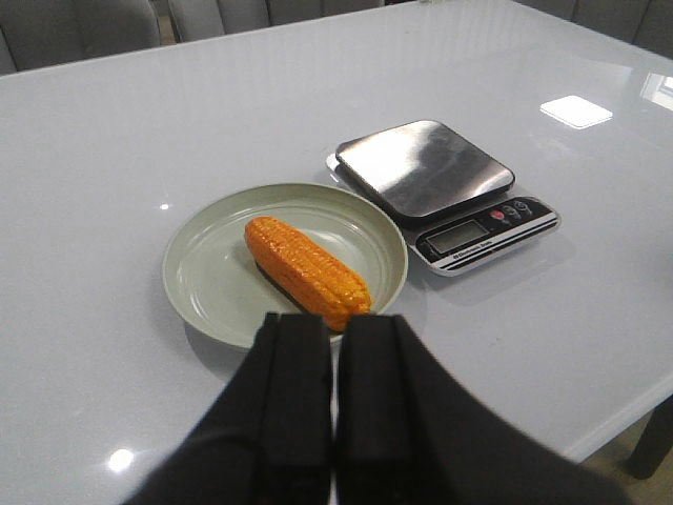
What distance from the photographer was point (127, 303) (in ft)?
1.373

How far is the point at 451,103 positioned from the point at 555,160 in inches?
6.68

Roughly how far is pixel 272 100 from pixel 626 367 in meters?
0.522

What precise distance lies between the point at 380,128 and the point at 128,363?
0.405 meters

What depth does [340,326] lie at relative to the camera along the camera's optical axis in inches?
14.71

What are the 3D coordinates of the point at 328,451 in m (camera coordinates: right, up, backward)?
(-0.001, -0.032, -0.075)

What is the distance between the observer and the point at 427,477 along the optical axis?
7.1cm

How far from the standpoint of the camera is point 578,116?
672mm

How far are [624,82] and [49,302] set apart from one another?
0.776 meters

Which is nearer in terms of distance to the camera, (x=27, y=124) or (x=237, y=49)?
(x=27, y=124)

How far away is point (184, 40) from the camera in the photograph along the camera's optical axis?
1.035 metres

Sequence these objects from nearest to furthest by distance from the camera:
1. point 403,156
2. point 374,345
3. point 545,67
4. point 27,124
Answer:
point 374,345 < point 403,156 < point 27,124 < point 545,67

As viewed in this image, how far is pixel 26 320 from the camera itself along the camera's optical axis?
40.8 cm

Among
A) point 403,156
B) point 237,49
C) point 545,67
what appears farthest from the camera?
point 237,49

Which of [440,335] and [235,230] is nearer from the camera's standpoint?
[440,335]

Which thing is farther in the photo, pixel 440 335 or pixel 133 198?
pixel 133 198

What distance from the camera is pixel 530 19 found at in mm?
965

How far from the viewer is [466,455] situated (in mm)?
68

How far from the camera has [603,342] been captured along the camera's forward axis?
39.4 centimetres

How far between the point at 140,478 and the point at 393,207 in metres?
0.277

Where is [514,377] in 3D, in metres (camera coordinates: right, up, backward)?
(0.127, -0.106, -0.370)

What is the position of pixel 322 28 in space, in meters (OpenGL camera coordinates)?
(-0.027, 0.356, -0.921)

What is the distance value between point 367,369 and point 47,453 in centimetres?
31.9
